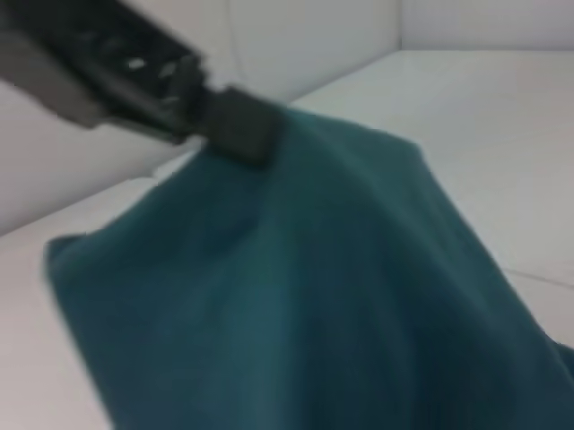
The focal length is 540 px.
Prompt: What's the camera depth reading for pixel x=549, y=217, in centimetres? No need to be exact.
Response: 44cm

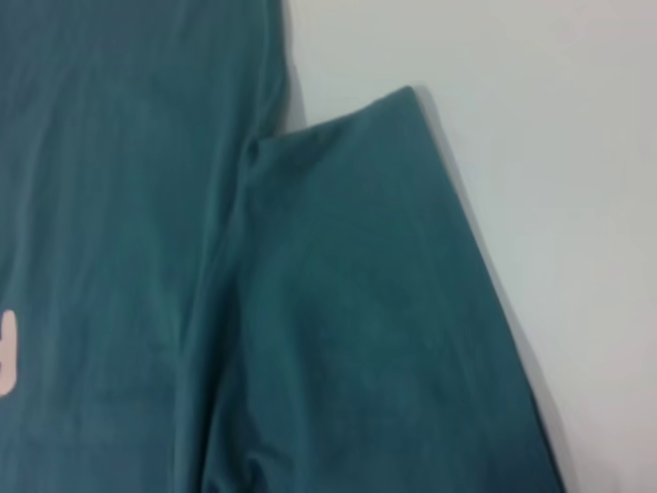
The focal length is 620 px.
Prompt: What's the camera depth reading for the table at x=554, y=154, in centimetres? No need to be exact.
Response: 23cm

